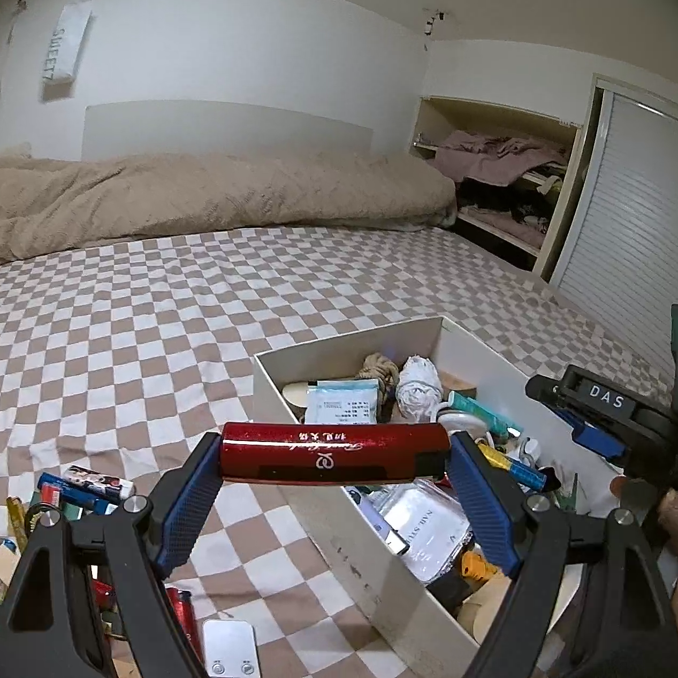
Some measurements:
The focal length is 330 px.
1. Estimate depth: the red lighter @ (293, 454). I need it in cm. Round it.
~10 centimeters
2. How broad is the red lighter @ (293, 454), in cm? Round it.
~2 centimeters
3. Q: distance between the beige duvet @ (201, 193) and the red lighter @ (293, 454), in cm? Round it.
~88 centimeters
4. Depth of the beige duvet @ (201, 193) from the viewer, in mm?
~771 millimeters
